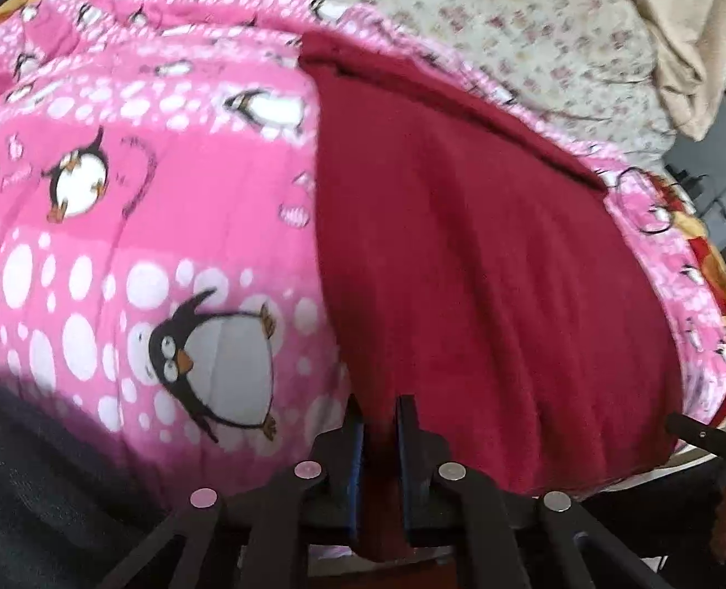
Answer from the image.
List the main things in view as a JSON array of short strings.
["dark red cloth", "pink penguin-print fabric", "floral fabric", "cream cloth", "gripper fingers"]
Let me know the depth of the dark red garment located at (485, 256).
Approx. 0.173 m
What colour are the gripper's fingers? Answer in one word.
Black
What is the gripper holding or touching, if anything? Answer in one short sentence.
The gripper has the near edge of a dark red cloth between its fingers.
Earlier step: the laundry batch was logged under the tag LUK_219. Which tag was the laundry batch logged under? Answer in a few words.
Tag LUK_219
